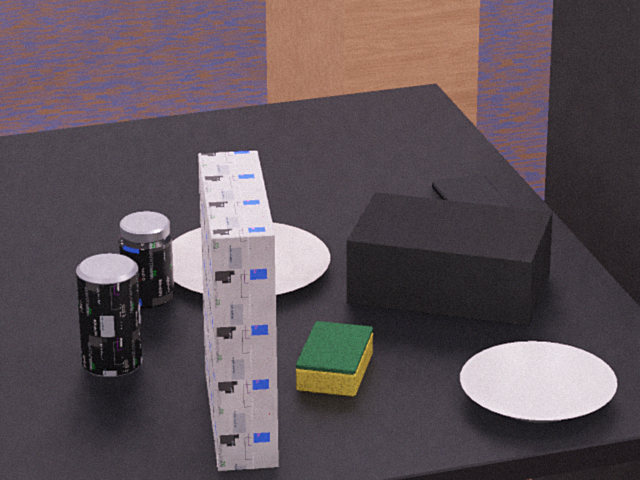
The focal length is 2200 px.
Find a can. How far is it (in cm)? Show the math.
Position in the image: (109, 315)
Opposite edges: (106, 254), (112, 377)
Size in the image = √((112 - 106)² + (377 - 254)²) = 123 px
Actual size ≈ 13.3 cm
Distance from the camera = focal length × actual size / size in the image = 2200 × 13.3 / 123 = 237.9 cm
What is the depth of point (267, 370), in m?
2.175
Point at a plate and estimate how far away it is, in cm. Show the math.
Position in the image: (538, 381)
Opposite edges: (461, 382), (616, 382)
Size in the image = 616 - 461 = 155 px
Actual size ≈ 16.4 cm
Distance from the camera = focal length × actual size / size in the image = 2200 × 16.4 / 155 = 232.8 cm
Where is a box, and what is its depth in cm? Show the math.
Position in the image: (239, 310)
Opposite edges: (235, 152), (245, 468)
Size in the image = √((245 - 235)² + (468 - 152)²) = 316 px
Actual size ≈ 32.5 cm
Distance from the camera = focal length × actual size / size in the image = 2200 × 32.5 / 316 = 226.3 cm
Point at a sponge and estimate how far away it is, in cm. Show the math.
Position in the image: (334, 358)
Opposite edges: (300, 354), (368, 362)
Size in the image = √((368 - 300)² + (362 - 354)²) = 68 px
Actual size ≈ 7.7 cm
Distance from the camera = focal length × actual size / size in the image = 2200 × 7.7 / 68 = 249.1 cm
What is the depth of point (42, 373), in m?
2.400
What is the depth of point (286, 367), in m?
2.409
